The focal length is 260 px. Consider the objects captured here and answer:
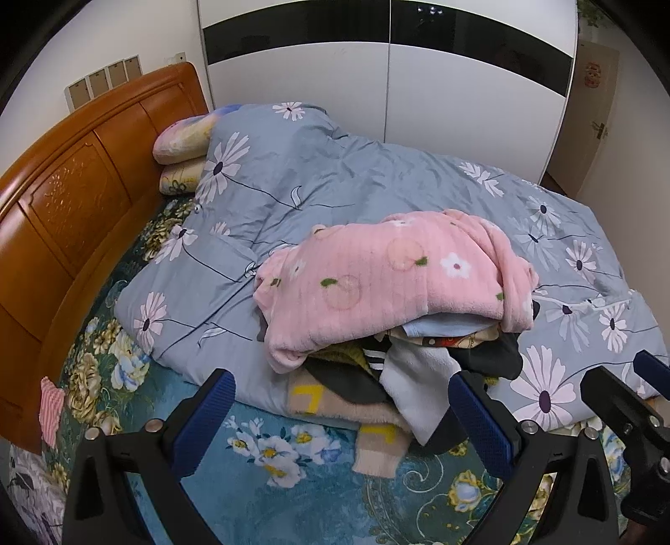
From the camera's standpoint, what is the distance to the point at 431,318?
0.860ft

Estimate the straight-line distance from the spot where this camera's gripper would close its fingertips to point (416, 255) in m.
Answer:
0.172

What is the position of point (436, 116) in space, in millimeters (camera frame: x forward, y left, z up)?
(789, -392, 666)

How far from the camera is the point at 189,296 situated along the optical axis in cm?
50.8

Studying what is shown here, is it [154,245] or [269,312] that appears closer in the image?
[269,312]

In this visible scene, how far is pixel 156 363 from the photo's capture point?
0.469m

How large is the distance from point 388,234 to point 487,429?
0.791ft

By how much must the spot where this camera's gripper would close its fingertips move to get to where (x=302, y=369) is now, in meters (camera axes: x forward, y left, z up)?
(0.253, 0.052, -0.095)

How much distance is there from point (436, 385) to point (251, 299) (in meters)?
0.390

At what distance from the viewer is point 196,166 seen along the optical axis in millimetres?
707

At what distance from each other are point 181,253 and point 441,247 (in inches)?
23.72

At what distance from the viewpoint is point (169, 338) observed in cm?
45.2

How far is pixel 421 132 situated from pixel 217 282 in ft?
3.073

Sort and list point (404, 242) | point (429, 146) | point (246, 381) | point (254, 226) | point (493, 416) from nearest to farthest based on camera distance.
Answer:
1. point (493, 416)
2. point (404, 242)
3. point (246, 381)
4. point (254, 226)
5. point (429, 146)

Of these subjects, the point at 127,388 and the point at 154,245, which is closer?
the point at 127,388

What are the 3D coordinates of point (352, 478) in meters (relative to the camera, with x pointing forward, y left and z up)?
(0.336, -0.027, -0.317)

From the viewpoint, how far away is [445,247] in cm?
26.3

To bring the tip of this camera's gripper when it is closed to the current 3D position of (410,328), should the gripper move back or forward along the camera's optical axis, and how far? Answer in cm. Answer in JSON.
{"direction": "forward", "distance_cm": 13.3}

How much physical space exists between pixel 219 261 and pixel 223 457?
421 mm

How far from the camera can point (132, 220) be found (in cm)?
69.1

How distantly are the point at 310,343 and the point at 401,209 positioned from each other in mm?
441

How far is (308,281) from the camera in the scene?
31.0 centimetres

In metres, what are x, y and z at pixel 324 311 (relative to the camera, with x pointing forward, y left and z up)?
(0.287, 0.013, -0.028)

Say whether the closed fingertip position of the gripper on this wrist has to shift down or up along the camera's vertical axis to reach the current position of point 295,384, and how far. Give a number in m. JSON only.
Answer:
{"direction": "down", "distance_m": 0.118}

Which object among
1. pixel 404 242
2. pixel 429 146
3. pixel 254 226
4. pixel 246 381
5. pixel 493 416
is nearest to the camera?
pixel 493 416

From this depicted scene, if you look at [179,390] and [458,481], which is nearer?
[458,481]

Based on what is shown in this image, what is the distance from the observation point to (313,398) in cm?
36.0
